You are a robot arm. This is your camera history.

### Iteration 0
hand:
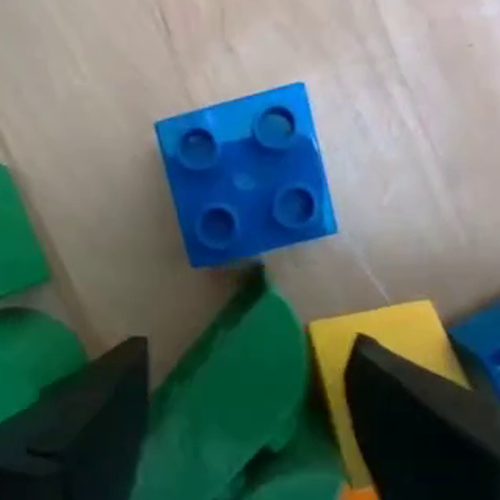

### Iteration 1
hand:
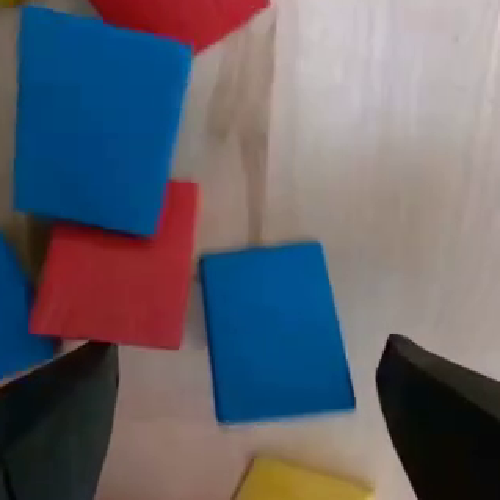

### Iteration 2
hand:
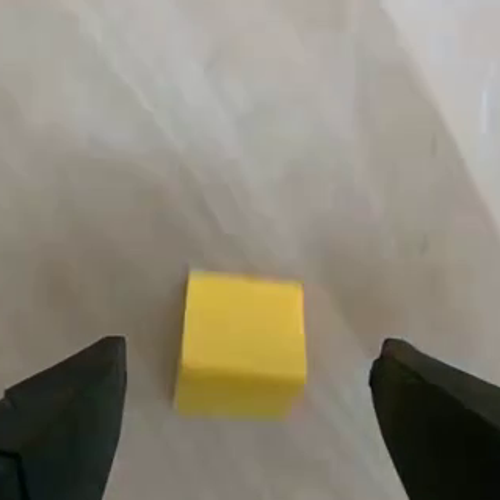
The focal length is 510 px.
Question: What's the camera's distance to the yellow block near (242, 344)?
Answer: 12.5 cm

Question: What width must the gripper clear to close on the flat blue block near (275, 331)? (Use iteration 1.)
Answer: 2.9 cm

